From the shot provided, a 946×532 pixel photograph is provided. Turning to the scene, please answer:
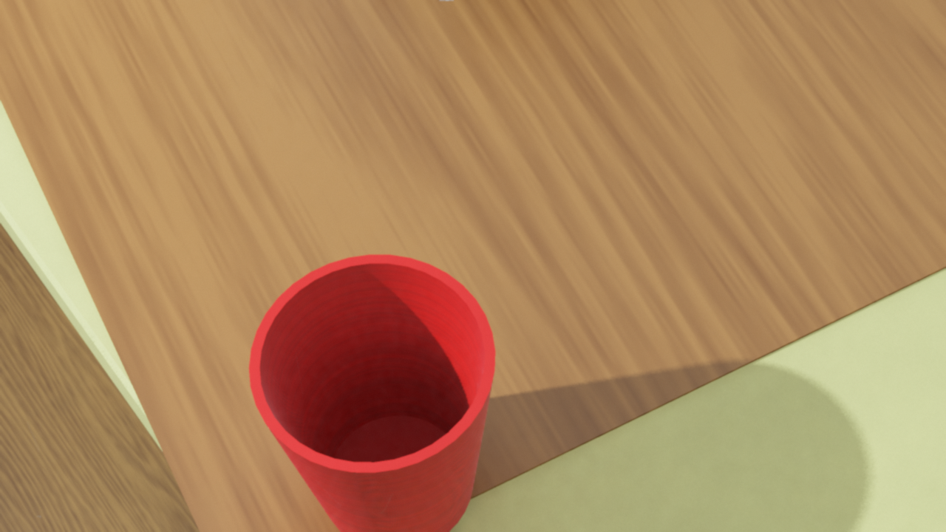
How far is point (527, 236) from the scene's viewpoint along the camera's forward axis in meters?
0.626

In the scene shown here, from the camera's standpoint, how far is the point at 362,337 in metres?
0.554

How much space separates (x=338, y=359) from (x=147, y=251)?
0.351ft

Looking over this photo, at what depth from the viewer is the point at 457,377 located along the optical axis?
0.552 m

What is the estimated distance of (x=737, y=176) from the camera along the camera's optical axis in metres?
0.634

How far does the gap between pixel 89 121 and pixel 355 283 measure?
6.78 inches

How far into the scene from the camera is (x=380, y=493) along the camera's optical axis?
1.678 ft

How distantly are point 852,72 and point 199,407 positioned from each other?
257mm

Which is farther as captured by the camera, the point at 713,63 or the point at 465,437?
the point at 713,63

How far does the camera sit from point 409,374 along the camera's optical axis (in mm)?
570

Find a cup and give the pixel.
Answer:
(378,390)

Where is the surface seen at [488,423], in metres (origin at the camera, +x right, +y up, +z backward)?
(0.005, -0.050, -0.590)

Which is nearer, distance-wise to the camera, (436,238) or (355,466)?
(355,466)

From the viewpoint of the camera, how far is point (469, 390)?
545mm

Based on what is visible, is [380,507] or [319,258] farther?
[319,258]

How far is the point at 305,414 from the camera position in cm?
55.4

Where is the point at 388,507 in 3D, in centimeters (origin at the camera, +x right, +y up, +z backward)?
(-2.4, -6.9, -52.4)

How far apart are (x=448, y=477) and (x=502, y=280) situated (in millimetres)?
111
